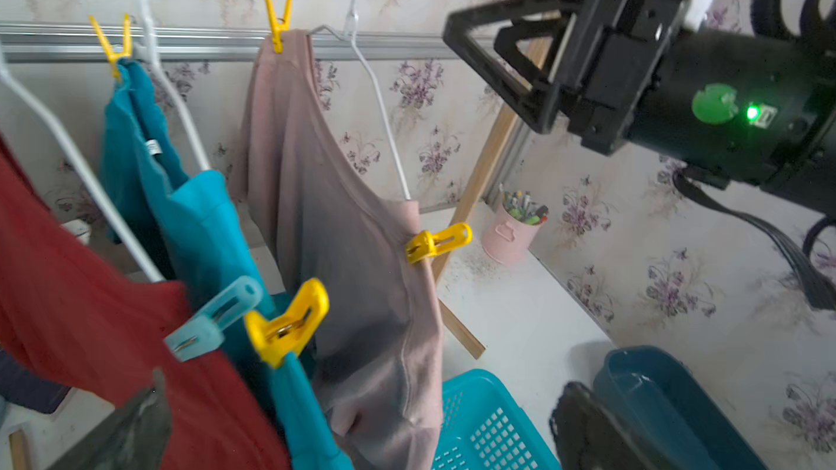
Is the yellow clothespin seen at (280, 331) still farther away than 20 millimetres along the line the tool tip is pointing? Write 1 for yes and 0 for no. 1
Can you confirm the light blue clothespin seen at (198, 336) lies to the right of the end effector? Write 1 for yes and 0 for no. 0
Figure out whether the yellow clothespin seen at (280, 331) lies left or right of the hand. Left
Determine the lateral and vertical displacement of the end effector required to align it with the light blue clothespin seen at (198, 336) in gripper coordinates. Left by 2.4 inches / down by 1.0 inches
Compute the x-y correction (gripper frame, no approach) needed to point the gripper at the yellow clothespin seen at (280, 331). Left by 1.2 inches / down by 0.9 inches
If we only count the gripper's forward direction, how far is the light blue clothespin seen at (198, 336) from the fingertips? 1.7 inches
